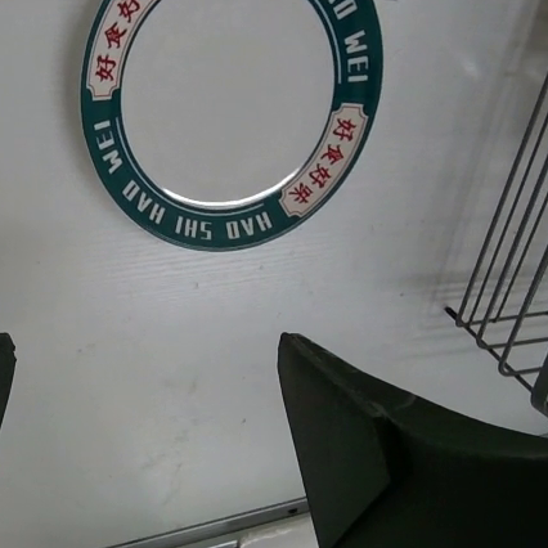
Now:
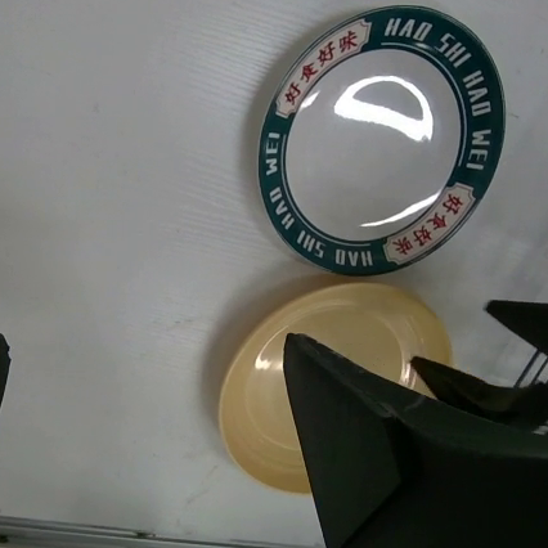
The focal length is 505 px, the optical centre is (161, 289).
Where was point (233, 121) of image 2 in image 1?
[50, 121]
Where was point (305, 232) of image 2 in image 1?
[182, 217]
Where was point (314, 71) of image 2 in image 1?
[122, 31]
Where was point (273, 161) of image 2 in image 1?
[113, 154]
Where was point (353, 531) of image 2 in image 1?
on the gripper
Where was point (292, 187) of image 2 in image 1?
[149, 172]
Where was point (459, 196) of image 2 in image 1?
[350, 118]
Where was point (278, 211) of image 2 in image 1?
[141, 207]
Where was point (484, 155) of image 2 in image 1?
[364, 62]
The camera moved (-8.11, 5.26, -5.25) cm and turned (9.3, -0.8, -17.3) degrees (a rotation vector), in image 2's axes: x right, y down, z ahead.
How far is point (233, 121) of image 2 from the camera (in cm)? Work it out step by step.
Match in image 1: (50, 121)
Lens distortion: small
Without the rotation = (50, 121) rotated by (-9.3, 0.8, 17.3) degrees = (102, 184)
Parallax in x = 102 - 233 = -131 px
Pixels from centre = 102 - 161 = -59 px
Depth = (focal length * move right - pixels from centre * move ahead) / parallax = (505 * (-8.11) - (-59) * (-5.25)) / (-131) = (-4095.55 - 309.75) / (-131) = -4405.3 / (-131) = 33.6 cm
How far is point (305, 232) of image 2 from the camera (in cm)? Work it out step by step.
Match in image 1: (182, 217)
Lens distortion: small
Without the rotation = (182, 217) rotated by (-9.3, 0.8, 17.3) degrees = (197, 309)
Parallax in x = 197 - 305 = -108 px
Pixels from centre = 197 - 161 = 36 px
Depth = (focal length * move right - pixels from centre * move ahead) / parallax = (505 * (-8.11) - 36 * (-5.25)) / (-108) = (-4095.55 - (-189)) / (-108) = -3906.55 / (-108) = 36.2 cm
